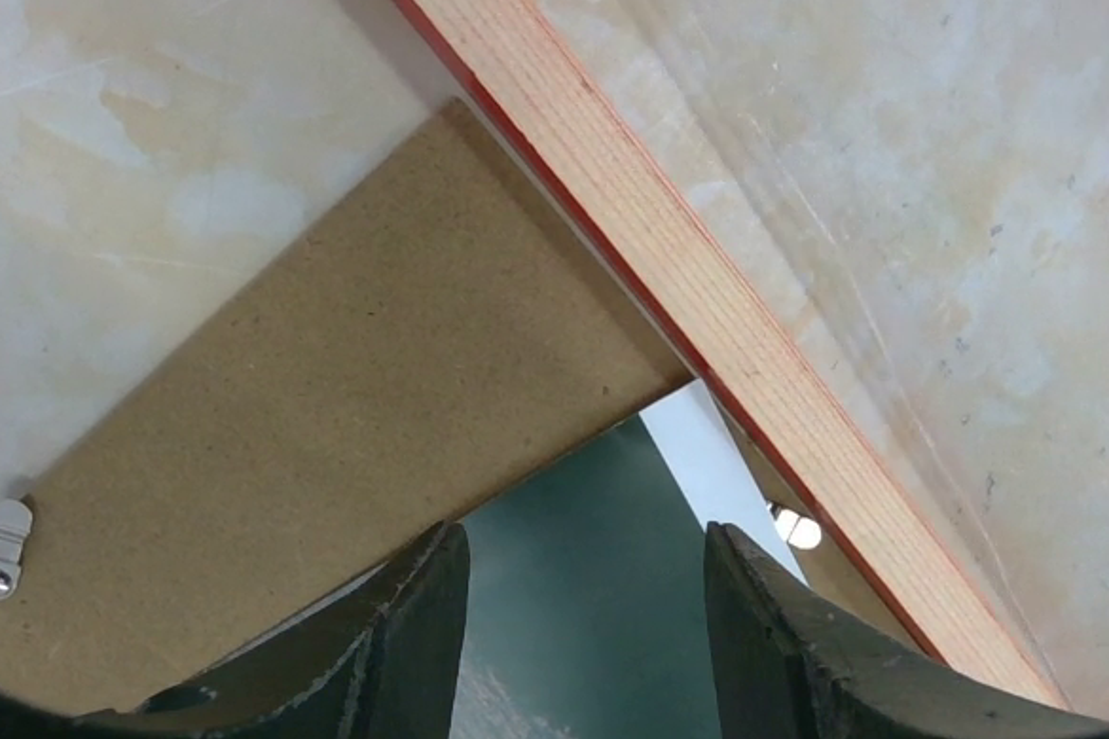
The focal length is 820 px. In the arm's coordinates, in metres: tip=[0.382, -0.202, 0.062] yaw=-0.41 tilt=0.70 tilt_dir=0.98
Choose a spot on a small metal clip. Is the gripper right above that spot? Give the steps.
Small metal clip: at (10, 525)
Where the gripper would land: (558, 491)
Offset right in the picture: about -0.114 m
Offset up in the picture: about -0.002 m
Picture right, in the arm's axes = (cos(yaw), sin(yaw)) = (cos(-0.41), sin(-0.41)) = (0.917, -0.399)
Picture up, in the arm's axes = (-sin(yaw), cos(yaw)) = (0.399, 0.917)
Move = offset right * picture right + offset up * picture up = -0.114 * (0.917, -0.399) + (-0.002) * (0.399, 0.917) = (-0.105, 0.044) m
Target = tip + move = (0.382, -0.202) + (-0.105, 0.044) = (0.277, -0.158) m
Length of the move = sqrt((-0.105)^2 + 0.044^2) = 0.114 m
Lined up (within 0.02 m)? 0.114 >= 0.02, so no
